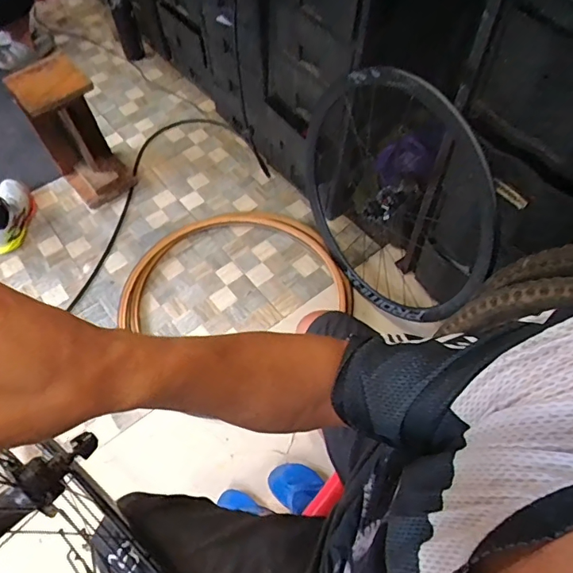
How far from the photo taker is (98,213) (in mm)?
1538

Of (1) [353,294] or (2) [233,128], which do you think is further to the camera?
(2) [233,128]

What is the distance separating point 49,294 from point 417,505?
1373mm

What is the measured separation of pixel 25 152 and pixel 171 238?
0.664m

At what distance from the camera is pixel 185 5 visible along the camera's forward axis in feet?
5.366

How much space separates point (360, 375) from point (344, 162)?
0.990 meters

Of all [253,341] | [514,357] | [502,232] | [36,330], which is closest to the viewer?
[36,330]

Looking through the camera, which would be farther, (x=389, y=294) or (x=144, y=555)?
(x=389, y=294)

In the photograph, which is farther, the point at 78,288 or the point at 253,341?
the point at 78,288

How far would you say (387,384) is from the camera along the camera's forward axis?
0.349m

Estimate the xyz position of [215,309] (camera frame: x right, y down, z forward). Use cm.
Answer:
(-21.0, 6.9, 137.6)

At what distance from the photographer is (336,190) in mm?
1363

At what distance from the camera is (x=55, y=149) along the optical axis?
1.555m

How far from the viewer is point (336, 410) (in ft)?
1.304

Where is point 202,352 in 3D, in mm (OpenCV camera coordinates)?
(-52, 41, 291)

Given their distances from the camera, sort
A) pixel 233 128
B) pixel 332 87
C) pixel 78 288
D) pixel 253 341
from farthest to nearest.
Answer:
pixel 233 128
pixel 78 288
pixel 332 87
pixel 253 341

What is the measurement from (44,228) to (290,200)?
829mm

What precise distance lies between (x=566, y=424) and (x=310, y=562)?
41.7 cm

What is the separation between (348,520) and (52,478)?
1.199 ft

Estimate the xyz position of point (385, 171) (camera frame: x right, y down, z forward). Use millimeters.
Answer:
(273, -317, 1286)

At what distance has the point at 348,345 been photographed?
400mm

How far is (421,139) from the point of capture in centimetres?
123.7

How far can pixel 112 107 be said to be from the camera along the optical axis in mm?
1883
